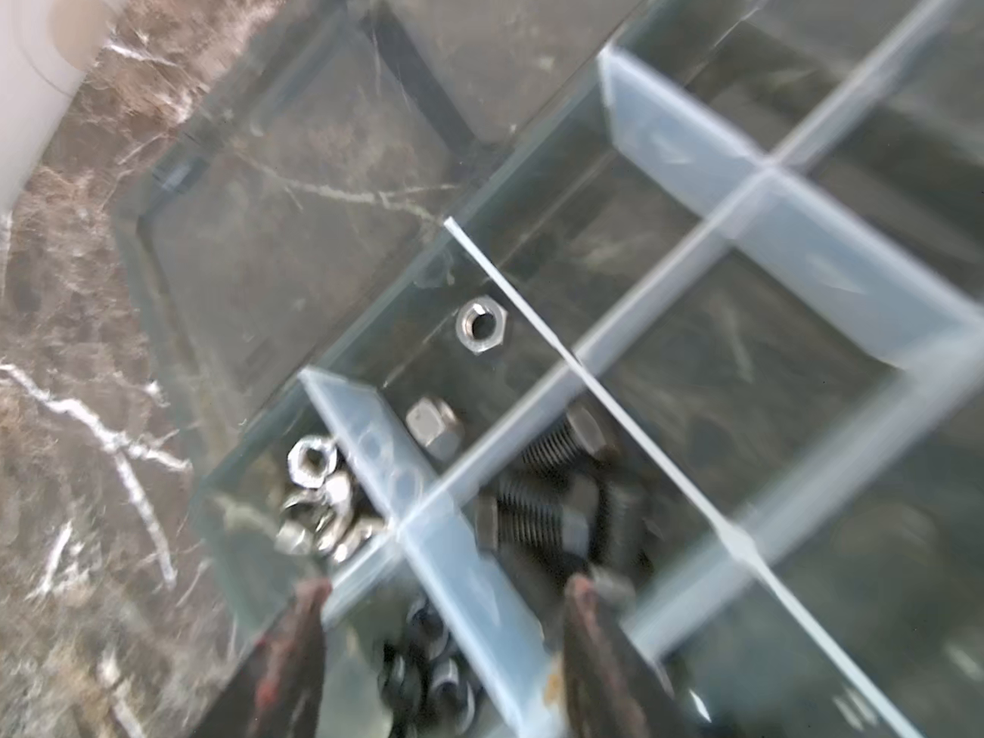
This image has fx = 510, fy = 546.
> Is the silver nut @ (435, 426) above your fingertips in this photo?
Yes.
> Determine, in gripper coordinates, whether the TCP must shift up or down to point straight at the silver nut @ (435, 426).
Down.
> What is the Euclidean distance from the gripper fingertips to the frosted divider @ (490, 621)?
0.074 m.
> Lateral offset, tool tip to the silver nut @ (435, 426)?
0.003 m left.
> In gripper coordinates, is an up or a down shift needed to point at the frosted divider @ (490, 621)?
Down.
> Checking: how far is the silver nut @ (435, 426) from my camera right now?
Around 0.203 m.
